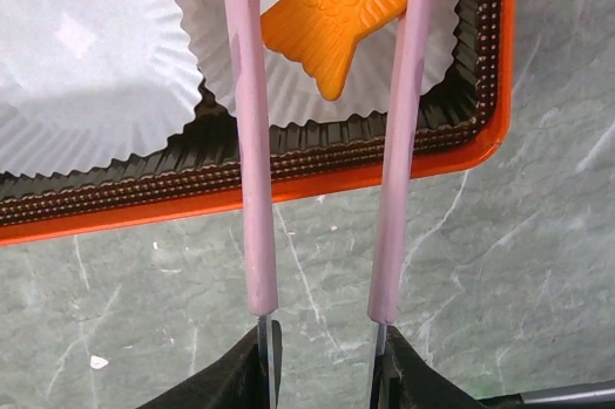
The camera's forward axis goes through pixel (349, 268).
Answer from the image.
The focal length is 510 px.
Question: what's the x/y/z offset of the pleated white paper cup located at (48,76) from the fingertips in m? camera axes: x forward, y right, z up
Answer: (0.018, -0.094, 0.082)

